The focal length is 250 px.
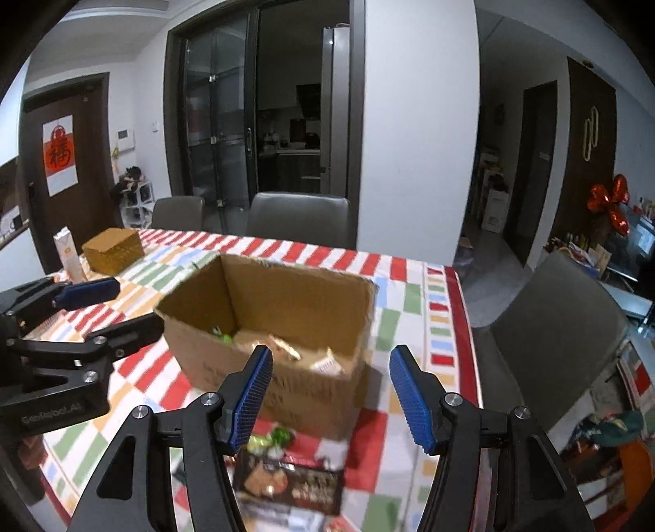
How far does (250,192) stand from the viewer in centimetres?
164.1

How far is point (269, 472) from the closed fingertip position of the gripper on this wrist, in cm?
19.8

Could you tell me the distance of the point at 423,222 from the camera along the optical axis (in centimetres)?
133.0

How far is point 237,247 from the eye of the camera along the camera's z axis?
2.330ft

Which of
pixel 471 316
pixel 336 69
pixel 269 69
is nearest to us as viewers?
pixel 336 69

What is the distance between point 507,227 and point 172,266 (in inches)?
140.72

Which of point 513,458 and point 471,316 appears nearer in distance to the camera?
point 513,458

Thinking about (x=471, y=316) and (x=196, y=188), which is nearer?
(x=471, y=316)

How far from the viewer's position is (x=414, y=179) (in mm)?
1217

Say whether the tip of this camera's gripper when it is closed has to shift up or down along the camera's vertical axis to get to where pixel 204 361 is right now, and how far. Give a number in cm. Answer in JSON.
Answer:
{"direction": "down", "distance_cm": 5.1}

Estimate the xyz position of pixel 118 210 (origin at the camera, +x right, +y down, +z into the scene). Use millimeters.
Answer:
(-1996, -671, 1680)

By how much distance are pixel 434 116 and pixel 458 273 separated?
47.83 inches

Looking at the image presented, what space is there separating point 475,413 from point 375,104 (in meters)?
1.386

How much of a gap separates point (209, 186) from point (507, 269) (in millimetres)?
2866

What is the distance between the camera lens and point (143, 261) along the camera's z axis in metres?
0.648

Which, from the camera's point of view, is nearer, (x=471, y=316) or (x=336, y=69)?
(x=336, y=69)

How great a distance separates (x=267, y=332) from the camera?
0.406 metres

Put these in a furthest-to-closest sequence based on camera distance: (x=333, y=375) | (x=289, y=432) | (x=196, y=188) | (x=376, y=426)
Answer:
(x=196, y=188), (x=376, y=426), (x=289, y=432), (x=333, y=375)

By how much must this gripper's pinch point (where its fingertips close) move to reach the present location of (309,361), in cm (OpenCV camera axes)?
(-3.4, 8.6, 24.5)

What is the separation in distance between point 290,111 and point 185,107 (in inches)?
86.32

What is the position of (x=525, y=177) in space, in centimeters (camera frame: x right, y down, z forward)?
(236.9, -127.4, 220.6)

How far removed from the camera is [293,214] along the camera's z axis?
82.3cm

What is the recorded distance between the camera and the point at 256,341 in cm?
40.2

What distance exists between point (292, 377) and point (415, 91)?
4.466 feet

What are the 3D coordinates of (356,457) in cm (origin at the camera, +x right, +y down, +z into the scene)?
(3.1, 21.2, 25.0)

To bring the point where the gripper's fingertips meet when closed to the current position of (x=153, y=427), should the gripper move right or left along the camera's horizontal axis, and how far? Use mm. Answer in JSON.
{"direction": "left", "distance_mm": 60}

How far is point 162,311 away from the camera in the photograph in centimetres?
25.1
